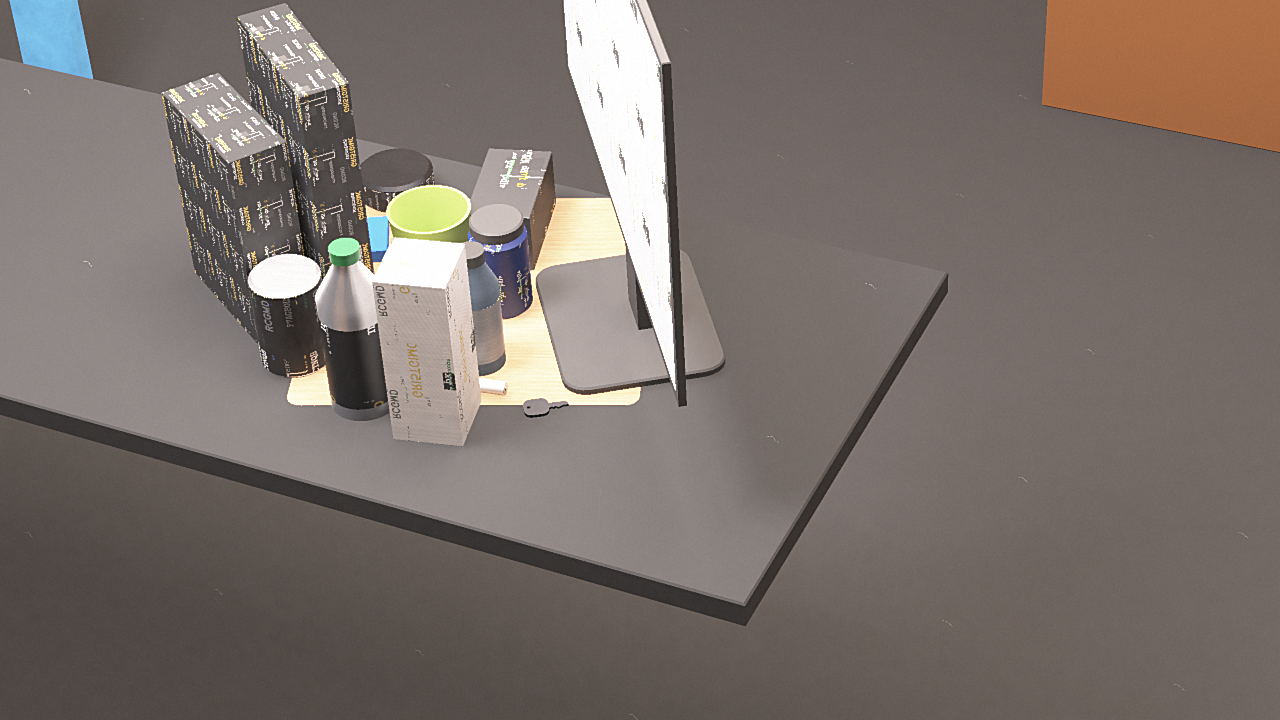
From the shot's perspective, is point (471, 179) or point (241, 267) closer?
point (241, 267)

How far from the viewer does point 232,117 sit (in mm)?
2733

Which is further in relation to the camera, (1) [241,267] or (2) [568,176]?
(2) [568,176]

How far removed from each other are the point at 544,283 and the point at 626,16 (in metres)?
0.491

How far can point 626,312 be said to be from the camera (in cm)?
281.1

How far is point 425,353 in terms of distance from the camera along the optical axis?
2.600 m

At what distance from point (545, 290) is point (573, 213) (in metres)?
0.157

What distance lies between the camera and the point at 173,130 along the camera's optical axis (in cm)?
279.0

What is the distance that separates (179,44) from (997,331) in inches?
64.79

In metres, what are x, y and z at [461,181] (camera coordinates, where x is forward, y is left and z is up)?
(3.035, 0.202, 0.202)

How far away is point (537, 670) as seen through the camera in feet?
11.520

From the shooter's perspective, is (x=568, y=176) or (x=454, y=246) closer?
(x=454, y=246)

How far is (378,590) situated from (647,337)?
3.287 feet

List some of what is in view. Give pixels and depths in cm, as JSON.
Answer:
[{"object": "can", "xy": [287, 315], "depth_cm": 271.1}, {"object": "block", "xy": [378, 237], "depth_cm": 292.7}]

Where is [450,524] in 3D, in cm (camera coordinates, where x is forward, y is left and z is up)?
(258.1, 18.2, -15.8)

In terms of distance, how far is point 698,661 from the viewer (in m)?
3.510

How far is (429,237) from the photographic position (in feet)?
9.153

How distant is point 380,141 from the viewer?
4518 mm
